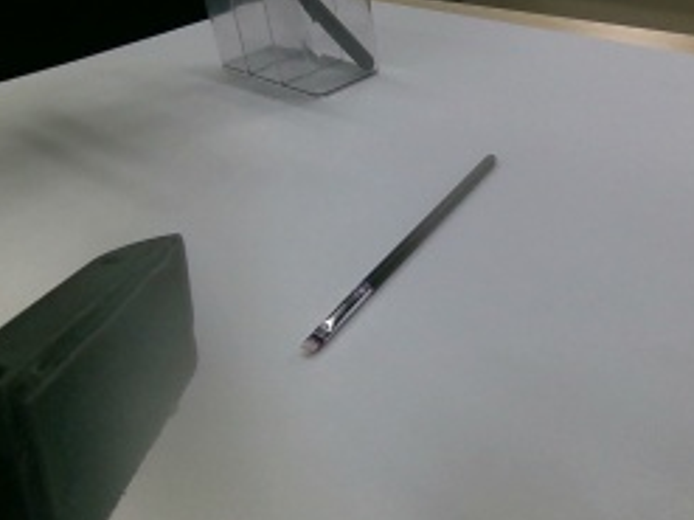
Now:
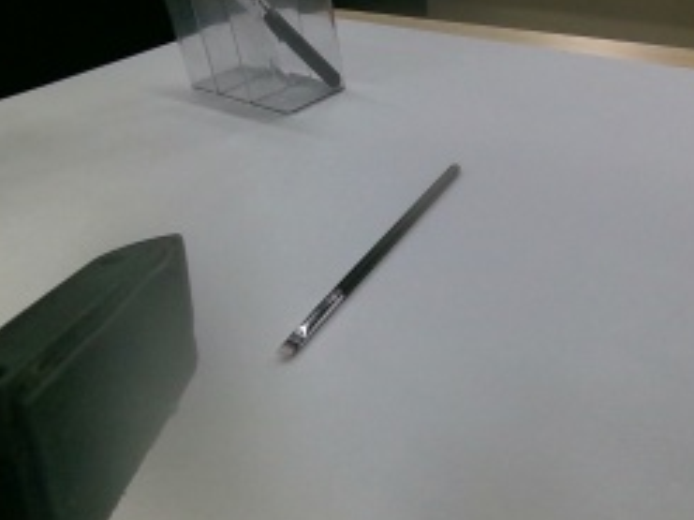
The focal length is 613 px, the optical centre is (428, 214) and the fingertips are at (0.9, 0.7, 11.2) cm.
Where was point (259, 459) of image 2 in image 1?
[277, 460]
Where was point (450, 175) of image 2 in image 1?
[487, 166]
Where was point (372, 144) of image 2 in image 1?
[404, 131]
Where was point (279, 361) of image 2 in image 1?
[303, 356]
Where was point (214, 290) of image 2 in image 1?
[232, 285]
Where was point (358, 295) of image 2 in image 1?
[386, 289]
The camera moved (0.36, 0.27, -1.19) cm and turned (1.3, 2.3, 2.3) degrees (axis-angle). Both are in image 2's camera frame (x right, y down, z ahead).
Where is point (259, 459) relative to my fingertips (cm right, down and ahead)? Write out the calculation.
Match in image 1: (277, 460)
Lens distortion: small
Corrected for the turn = (277, 460) rotated by (-1.3, -2.3, -2.3) degrees = (260, 486)
Shift in y = 486 - 459 = 27 px
Pixels from centre = 486 - 214 = 272 px
Depth = (focal length * move down - pixels from centre * move ahead) / shift = (613 * 0.27 - 272 * (-1.19)) / 27 = (165.51 - (-323.68)) / 27 = 489.19 / 27 = 18.1 cm
Right of the camera = (x - centre x) * depth / focal length = (259 - 428) * 18.1 / 613 = -5.0 cm
Down from the camera = (y - centre y) * depth / focal length = (459 - 214) * 18.1 / 613 = 7.2 cm
From the fingertips = (right, down, depth) - fingertips = (-5.0, 7.2, 18.1) - (0.9, 0.7, 11.2) = (-5.9, 6.5, 6.9) cm
Between the fingers? no
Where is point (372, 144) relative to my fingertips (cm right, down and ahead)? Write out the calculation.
Match in image 1: (404, 131)
Lens distortion: small
Corrected for the turn = (404, 131) rotated by (-1.3, -2.3, -2.3) degrees = (376, 146)
Shift in x = 376 - 372 = 4 px, too small to triangulate
Depth: about 37.3 cm
Right of the camera = (x - centre x) * depth / focal length = (372 - 428) * 37.3 / 613 = -3.4 cm
Down from the camera = (y - centre y) * depth / focal length = (144 - 214) * 37.3 / 613 = -4.3 cm
From the fingertips = (right, down, depth) - fingertips = (-3.4, -4.3, 37.3) - (0.9, 0.7, 11.2) = (-4.3, -5.0, 26.1) cm
Between the fingers? no
